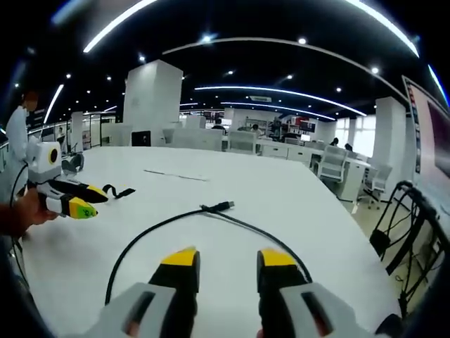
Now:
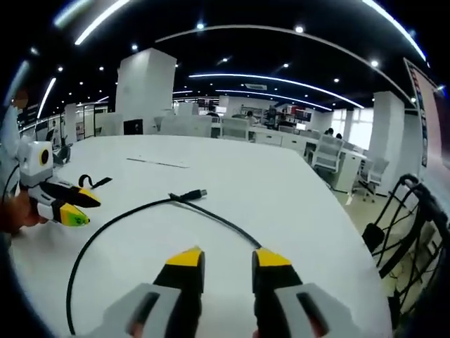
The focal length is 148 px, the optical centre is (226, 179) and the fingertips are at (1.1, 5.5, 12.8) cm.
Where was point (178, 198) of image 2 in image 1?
[209, 209]
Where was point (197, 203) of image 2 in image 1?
[227, 213]
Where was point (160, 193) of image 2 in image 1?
[187, 205]
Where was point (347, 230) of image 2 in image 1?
[353, 234]
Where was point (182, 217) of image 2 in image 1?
[216, 226]
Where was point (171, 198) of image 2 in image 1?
[202, 210]
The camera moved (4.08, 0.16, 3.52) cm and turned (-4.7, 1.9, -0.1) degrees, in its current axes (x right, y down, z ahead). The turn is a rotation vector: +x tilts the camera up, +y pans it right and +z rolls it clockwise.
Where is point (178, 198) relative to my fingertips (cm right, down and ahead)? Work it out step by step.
Same point in image 1: (209, 209)
Lens distortion: small
With the camera's turn undone = (209, 209) rotated by (4.7, -1.9, 0.1) degrees = (204, 197)
Shift in x = 204 - 178 = 26 px
Pixels from centre = 204 - 226 = -22 px
Depth = (focal length * move right - pixels from centre * move ahead) / shift = (148 * 4.08 - (-22) * 3.52) / 26 = (603.84 - (-77.44)) / 26 = 681.28 / 26 = 26.2 cm
Right of the camera ~ -8.8 cm
Down from the camera ~ 3.5 cm
Offset = (right, down, depth) - fingertips = (-8.8, 3.5, 26.2) - (1.1, 5.5, 12.8) = (-9.9, -2.0, 13.4) cm
Would the fingertips close on that exact spot? no
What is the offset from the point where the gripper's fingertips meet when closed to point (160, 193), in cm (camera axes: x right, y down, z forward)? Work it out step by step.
Same point in image 1: (187, 205)
Lens distortion: too large to triangulate
Depth by eye ~ 29.7 cm
Right of the camera ~ -14.3 cm
Down from the camera ~ 3.0 cm
Offset = (right, down, depth) - fingertips = (-14.3, 3.0, 29.7) - (1.1, 5.5, 12.8) = (-15.4, -2.5, 16.9) cm
Would the fingertips close on that exact spot? no
